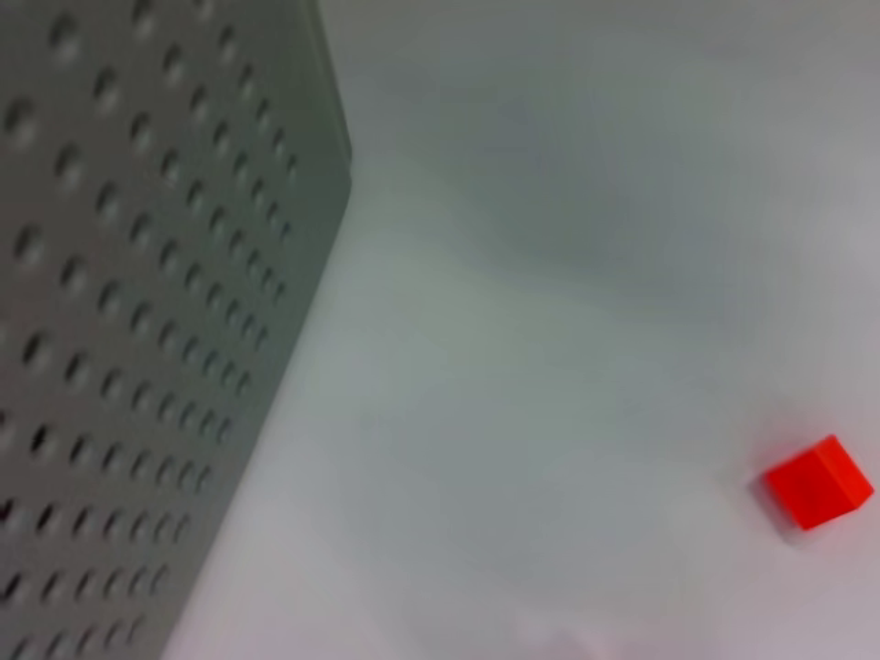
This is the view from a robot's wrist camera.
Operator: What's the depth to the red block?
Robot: Roughly 7.2 inches.
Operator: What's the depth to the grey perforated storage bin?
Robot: Roughly 4.6 inches.
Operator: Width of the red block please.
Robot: Roughly 0.7 inches.
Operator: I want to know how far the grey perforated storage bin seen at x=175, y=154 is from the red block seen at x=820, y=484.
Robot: Roughly 5.8 inches.
